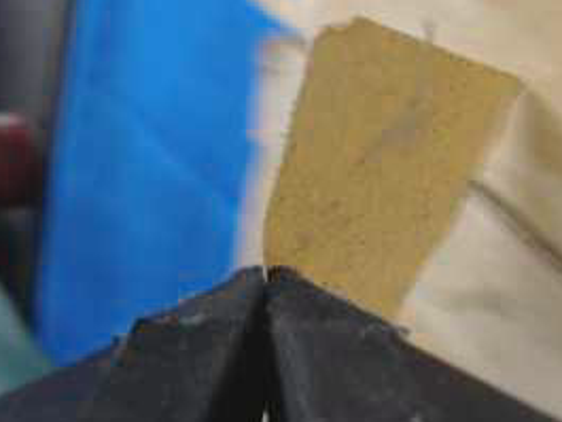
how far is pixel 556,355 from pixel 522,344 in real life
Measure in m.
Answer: In the real scene, pixel 522,344 and pixel 556,355 are separated by 0.008 meters, point to point.
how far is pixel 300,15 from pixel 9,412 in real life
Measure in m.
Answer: In the real scene, pixel 9,412 and pixel 300,15 are separated by 0.163 meters, point to point.
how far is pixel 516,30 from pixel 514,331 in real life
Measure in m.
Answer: In the real scene, pixel 514,331 and pixel 516,30 are separated by 0.044 meters, point to point.
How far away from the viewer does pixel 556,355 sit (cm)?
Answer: From the viewpoint of this photo, pixel 556,355 is 19.0 centimeters away.
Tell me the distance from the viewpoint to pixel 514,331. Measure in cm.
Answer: The range from the camera to pixel 514,331 is 19.9 centimeters.
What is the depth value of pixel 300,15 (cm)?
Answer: The distance between the lens and pixel 300,15 is 24.5 centimeters.
